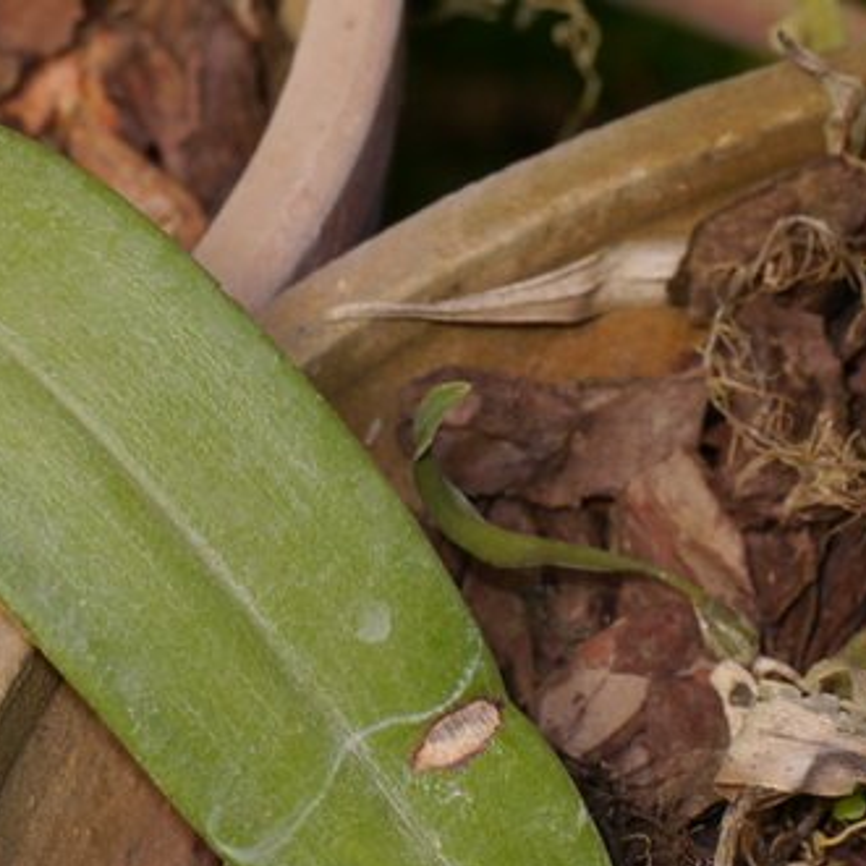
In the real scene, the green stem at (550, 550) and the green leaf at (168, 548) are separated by 7 centimeters, point to point.
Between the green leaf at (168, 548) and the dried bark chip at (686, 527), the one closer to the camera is the green leaf.
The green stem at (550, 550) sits 46 centimeters from the camera.
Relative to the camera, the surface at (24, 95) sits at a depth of 59 centimeters.
